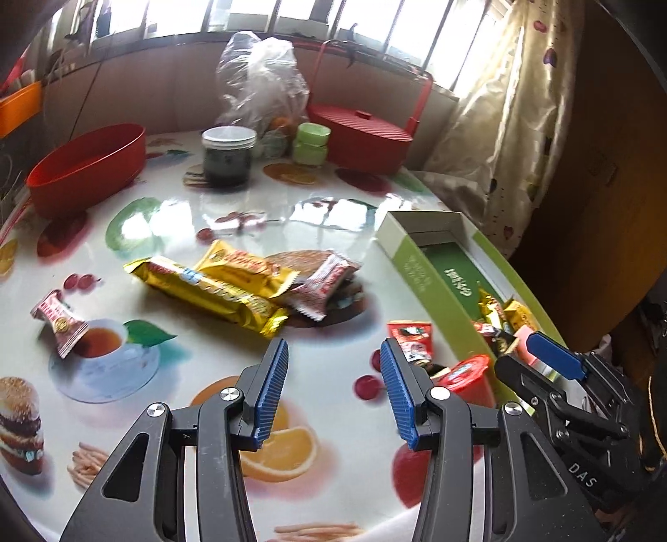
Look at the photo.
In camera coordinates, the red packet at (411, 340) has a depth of 0.187 meters.
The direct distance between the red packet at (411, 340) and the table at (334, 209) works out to 0.189 meters.
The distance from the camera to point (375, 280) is 0.242 meters.
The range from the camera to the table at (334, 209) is 0.307 meters.
